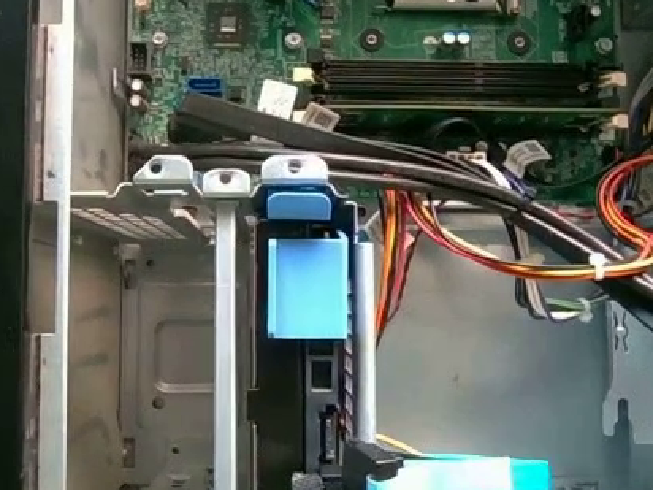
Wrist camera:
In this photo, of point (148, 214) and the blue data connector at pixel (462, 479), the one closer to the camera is the blue data connector at pixel (462, 479).
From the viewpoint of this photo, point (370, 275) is 17 cm away.
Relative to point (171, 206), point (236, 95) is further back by 11 cm.
